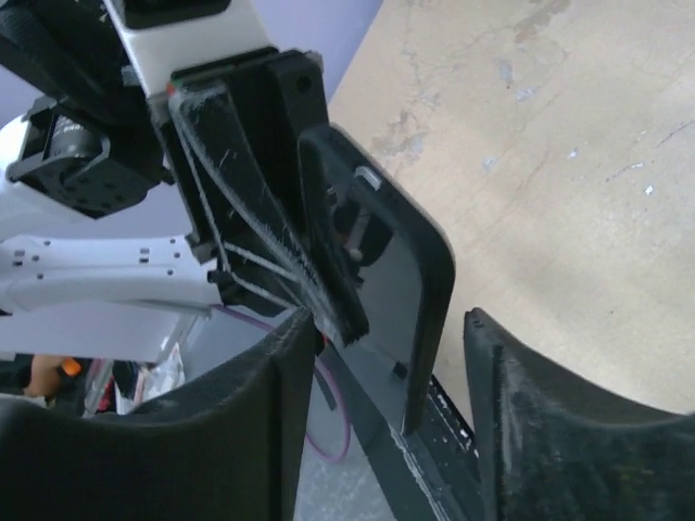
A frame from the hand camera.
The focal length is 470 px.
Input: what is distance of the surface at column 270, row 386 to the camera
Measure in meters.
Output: 0.090
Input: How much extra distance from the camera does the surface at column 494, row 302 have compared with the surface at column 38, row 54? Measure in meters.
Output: 0.154
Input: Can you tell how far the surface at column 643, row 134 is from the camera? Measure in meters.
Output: 0.317
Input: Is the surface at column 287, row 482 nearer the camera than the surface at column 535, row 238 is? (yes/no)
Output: Yes
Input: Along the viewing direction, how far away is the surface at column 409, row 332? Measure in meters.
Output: 0.159
